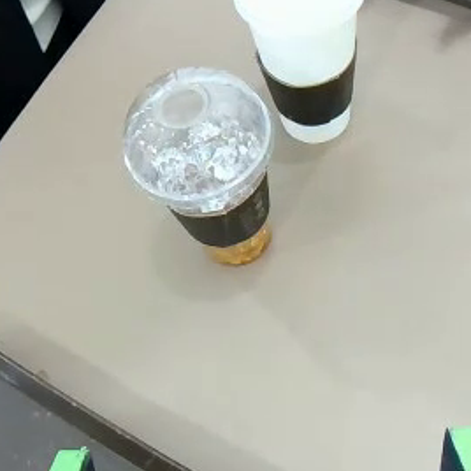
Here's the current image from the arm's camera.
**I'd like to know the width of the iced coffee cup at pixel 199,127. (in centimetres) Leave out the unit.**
8.2

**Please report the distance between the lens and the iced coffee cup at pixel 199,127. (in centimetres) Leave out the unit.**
36.4

